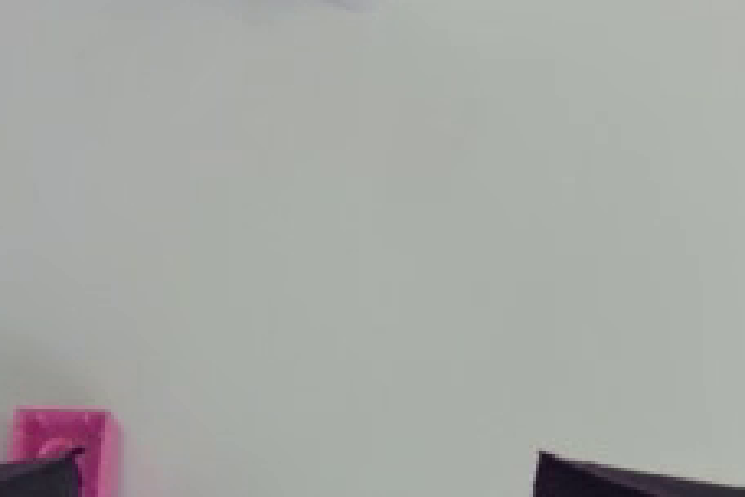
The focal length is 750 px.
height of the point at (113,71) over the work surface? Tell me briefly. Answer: It's 0.000 meters up.
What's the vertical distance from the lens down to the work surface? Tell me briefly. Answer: The camera is at 0.230 meters.
